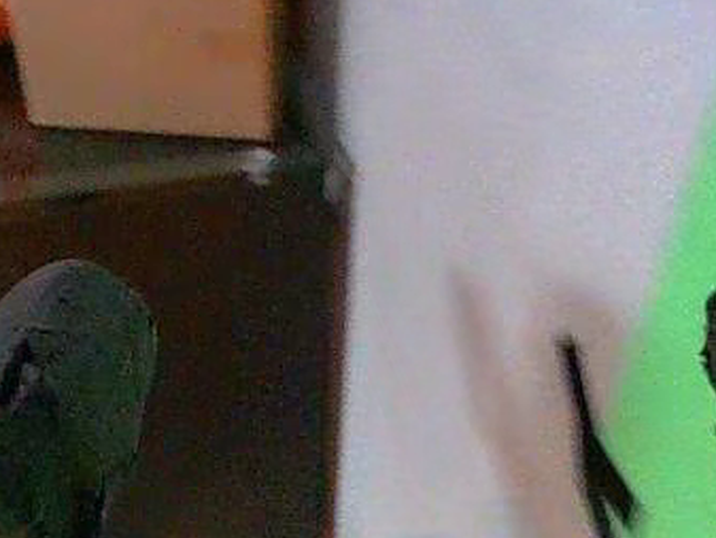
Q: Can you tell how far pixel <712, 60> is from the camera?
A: About 21.9 cm.
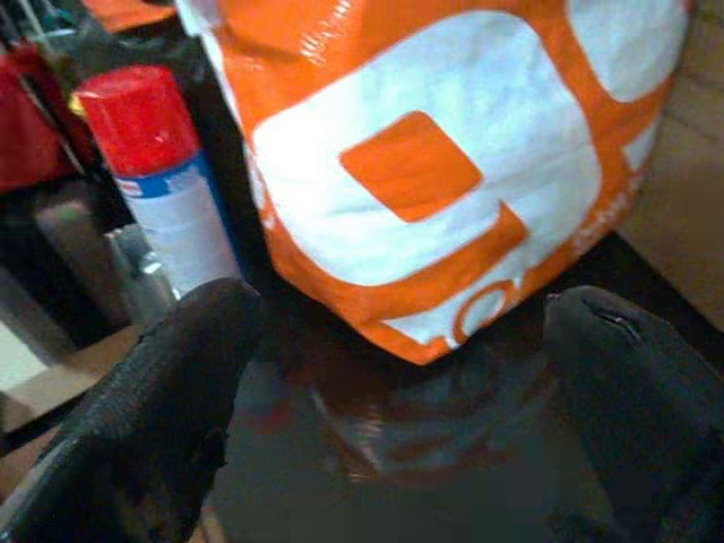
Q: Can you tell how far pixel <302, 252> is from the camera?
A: About 29.8 cm.
